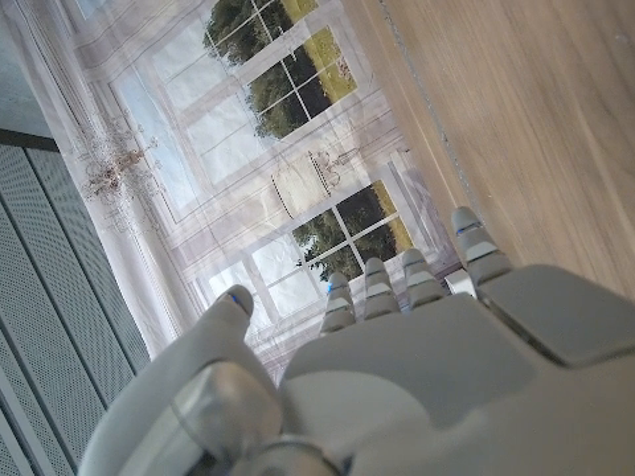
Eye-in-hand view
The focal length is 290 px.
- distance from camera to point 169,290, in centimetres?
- ~78.0 cm
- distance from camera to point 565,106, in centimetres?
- ~17.9 cm
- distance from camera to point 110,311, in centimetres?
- ~146.7 cm
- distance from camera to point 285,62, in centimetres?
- ~69.5 cm
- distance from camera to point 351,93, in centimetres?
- ~67.6 cm
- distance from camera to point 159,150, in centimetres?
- ~76.9 cm
